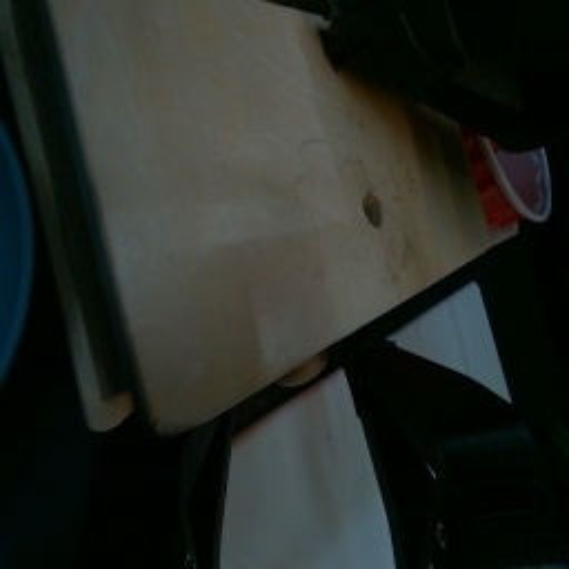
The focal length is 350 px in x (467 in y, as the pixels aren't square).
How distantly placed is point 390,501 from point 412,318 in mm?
199

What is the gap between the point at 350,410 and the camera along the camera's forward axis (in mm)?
234

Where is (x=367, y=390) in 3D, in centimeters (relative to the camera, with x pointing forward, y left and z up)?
(12.3, -2.9, -2.8)

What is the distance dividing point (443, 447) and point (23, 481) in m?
0.149

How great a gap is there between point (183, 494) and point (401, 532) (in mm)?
66

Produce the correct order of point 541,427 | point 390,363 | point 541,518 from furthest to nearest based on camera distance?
point 541,427 → point 390,363 → point 541,518

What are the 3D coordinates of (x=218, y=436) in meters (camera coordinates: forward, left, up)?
(0.116, 0.022, -0.038)

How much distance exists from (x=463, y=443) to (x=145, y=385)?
0.066 meters

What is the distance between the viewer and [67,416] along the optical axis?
0.143m

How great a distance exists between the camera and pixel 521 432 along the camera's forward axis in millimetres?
74

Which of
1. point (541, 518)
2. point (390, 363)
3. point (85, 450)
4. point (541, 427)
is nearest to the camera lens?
point (541, 518)

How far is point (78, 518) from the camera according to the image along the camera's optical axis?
0.457 ft

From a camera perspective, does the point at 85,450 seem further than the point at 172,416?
Yes

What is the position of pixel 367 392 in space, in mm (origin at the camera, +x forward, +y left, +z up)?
(123, -30, -29)

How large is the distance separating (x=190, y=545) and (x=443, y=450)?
6.0 centimetres

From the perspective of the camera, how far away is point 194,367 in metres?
0.075

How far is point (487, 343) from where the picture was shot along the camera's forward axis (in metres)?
0.346

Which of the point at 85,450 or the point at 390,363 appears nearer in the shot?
the point at 390,363

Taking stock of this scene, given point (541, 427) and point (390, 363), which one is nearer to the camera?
point (390, 363)

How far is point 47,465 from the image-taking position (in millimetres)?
137

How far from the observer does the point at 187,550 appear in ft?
0.256

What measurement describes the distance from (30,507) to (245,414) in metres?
0.099

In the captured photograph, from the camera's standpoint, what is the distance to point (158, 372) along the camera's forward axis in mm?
70
